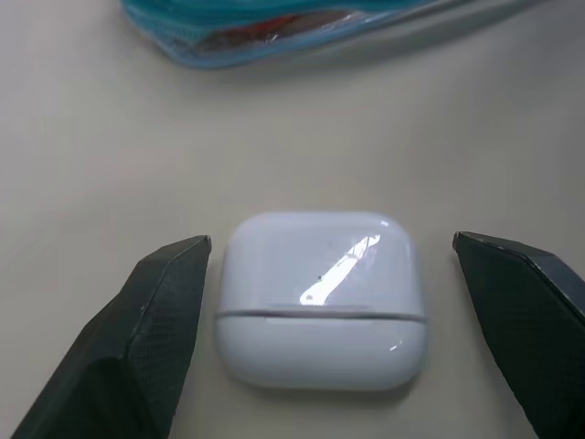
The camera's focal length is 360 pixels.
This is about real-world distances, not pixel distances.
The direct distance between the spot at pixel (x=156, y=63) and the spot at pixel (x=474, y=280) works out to 16.7 centimeters.
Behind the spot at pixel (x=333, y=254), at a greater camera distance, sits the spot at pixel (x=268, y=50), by 6.9 centimeters.
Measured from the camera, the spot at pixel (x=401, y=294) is 8.3 centimeters away.
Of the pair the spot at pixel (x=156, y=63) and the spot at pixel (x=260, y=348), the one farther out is the spot at pixel (x=156, y=63).
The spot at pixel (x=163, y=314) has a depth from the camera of 6.6 centimeters.
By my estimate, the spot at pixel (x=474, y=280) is 8.4 centimeters from the camera.
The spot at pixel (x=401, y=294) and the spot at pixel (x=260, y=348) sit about 3.4 centimeters from each other.
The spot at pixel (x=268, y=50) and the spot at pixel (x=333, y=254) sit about 10.9 centimeters from each other.
